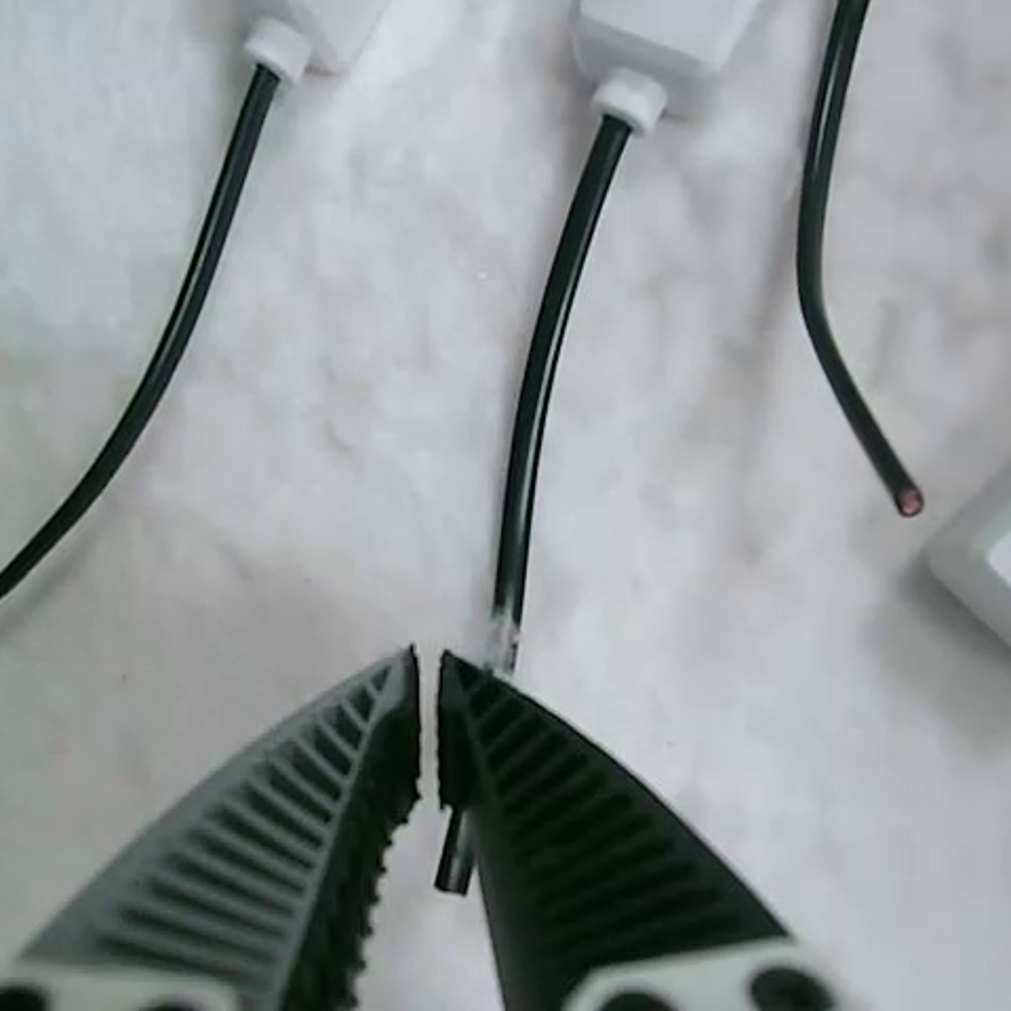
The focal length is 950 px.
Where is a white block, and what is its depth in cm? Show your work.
Position in the image: (656, 43)
Endpoints: (573, 56), (729, 56)
Apparent size = 729 - 573 = 156 px
Real size ~ 2.4 cm
Distance = focal length * real size / apparent size = 950 * 2.4 / 156 = 14.6 cm
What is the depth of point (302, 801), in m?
0.10
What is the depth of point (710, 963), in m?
0.08
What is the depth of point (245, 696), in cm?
16.3
